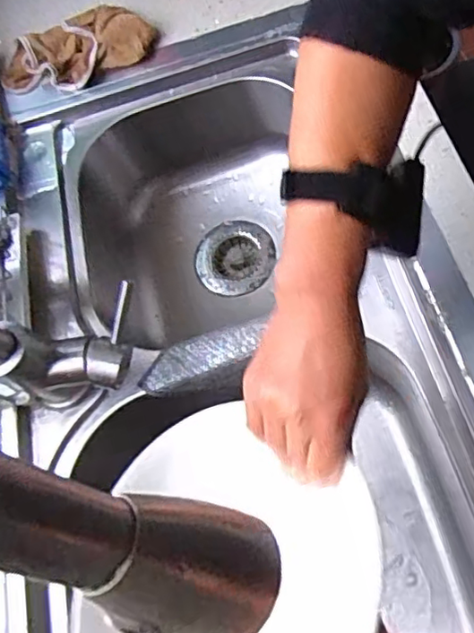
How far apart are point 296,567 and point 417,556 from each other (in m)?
0.32

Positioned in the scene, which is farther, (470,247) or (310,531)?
(470,247)

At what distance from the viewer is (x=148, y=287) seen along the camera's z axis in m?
0.80

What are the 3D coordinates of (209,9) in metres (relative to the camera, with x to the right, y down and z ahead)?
(-0.039, -0.399, 0.702)

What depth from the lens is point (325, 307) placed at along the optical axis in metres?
0.36

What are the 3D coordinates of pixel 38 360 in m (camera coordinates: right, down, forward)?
(-0.155, 0.028, 0.522)

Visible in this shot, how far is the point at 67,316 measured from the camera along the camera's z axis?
707 millimetres

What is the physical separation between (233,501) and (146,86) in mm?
488

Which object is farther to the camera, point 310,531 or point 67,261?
point 67,261

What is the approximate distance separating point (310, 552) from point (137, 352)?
0.883ft

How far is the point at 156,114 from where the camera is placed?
714 millimetres

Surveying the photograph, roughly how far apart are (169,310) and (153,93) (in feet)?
0.92

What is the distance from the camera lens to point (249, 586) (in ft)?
0.91

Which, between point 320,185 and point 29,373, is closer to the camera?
point 320,185

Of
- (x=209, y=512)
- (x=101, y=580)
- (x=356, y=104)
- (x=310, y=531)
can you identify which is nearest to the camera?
(x=101, y=580)

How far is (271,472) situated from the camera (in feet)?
1.44

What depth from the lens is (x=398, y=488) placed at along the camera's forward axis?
2.256 ft

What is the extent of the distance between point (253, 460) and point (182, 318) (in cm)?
37.4

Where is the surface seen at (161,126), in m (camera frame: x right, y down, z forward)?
(-0.096, -0.245, 0.732)

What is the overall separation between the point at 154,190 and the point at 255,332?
32.6 centimetres

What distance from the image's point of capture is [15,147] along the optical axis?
28.19 inches

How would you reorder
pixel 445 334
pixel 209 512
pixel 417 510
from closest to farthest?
pixel 209 512
pixel 445 334
pixel 417 510

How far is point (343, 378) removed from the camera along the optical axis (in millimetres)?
361
